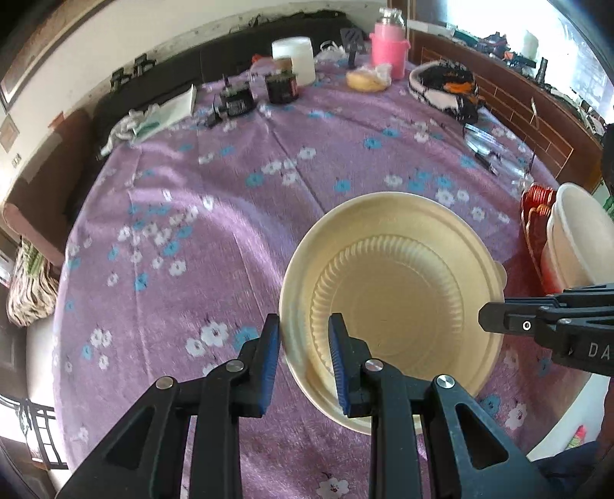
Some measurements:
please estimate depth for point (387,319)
Somewhere near 15.2 cm.
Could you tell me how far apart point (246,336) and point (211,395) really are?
About 12.9 cm, straight-line.
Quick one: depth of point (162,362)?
17.9 cm from the camera.
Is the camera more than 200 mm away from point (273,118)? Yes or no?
Yes.
